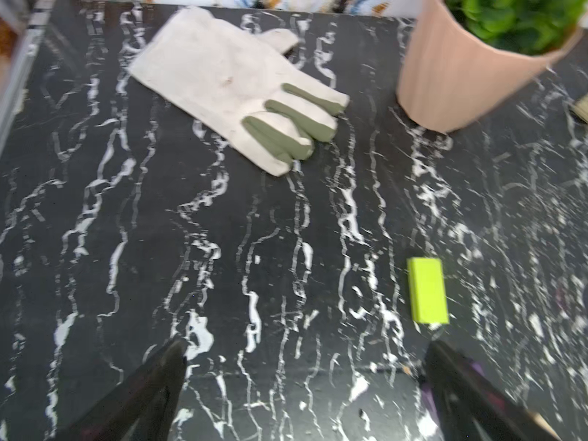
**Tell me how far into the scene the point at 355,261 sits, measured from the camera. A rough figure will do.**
Approx. 0.27 meters.

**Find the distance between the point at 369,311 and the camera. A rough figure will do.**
Approx. 0.25 meters.

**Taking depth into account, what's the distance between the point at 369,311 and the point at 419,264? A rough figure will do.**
Approx. 0.07 meters.

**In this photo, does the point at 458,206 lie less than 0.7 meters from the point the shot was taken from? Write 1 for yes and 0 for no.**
1

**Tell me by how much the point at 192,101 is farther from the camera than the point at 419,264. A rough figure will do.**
Approx. 0.06 meters.

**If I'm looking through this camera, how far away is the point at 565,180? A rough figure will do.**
Approx. 0.30 meters.

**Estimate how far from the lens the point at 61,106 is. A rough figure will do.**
Approx. 0.32 meters.

